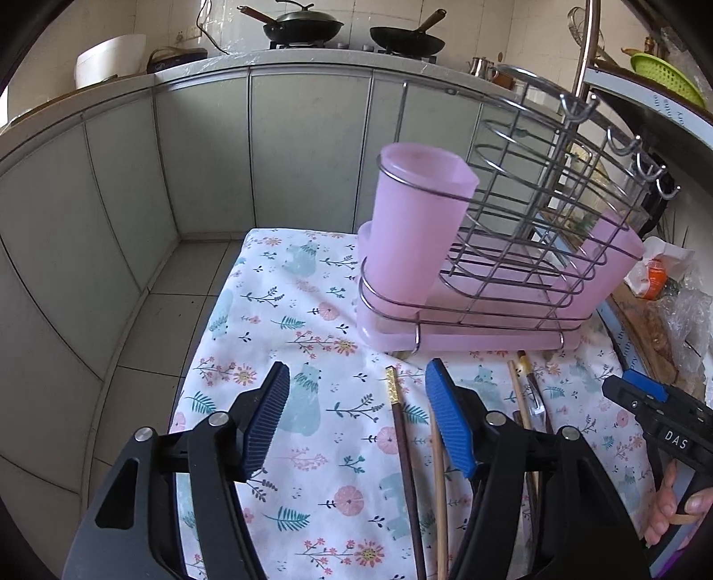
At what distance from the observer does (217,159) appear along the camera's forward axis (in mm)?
803

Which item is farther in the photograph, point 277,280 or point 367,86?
point 367,86

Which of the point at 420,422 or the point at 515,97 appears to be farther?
the point at 515,97

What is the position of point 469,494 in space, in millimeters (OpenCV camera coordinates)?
(86, 153, 157)

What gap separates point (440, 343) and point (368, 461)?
11.4 cm

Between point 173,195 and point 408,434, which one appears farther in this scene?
point 173,195

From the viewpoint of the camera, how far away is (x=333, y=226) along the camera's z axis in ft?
3.516

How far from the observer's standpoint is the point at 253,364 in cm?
22.1

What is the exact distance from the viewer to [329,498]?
151 millimetres

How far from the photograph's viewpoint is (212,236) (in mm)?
1041

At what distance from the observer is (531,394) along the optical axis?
0.223 m

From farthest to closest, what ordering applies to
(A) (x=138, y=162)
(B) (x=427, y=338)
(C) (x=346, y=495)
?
(A) (x=138, y=162)
(B) (x=427, y=338)
(C) (x=346, y=495)

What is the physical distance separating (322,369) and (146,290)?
3.069ft

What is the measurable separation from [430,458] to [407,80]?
0.937 m

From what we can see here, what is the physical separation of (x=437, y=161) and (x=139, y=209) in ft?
3.189

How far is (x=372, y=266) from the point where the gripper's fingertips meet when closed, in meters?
0.092

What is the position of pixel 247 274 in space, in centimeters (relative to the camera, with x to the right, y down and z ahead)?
(-11.9, -2.2, 28.2)

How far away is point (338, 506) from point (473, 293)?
223 mm

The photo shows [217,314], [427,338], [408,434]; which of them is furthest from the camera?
[217,314]

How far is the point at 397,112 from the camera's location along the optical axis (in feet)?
2.465

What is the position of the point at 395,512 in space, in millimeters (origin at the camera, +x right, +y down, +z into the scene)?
(27, 154, 147)

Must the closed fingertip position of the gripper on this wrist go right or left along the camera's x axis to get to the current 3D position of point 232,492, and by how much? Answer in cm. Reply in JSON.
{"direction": "left", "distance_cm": 3.0}

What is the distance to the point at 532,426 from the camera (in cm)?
19.8

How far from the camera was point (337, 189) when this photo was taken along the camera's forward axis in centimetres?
94.9

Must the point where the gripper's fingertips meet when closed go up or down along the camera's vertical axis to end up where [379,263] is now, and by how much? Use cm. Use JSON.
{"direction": "up", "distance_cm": 5.7}

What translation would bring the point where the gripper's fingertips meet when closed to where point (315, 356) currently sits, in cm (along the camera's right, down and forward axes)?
(-3.6, 2.0, 10.5)

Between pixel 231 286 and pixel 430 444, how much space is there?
0.797 feet
